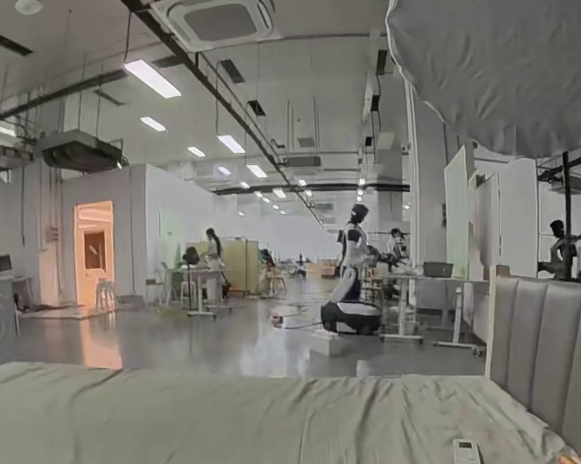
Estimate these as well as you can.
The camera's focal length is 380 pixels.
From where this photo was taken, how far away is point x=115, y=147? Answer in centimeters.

746.8cm.

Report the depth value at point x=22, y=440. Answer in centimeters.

60.9cm.

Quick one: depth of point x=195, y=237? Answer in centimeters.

781.8cm.

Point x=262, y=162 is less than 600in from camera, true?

Yep.

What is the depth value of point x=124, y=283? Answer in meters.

7.029m.

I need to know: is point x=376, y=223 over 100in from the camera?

Yep.

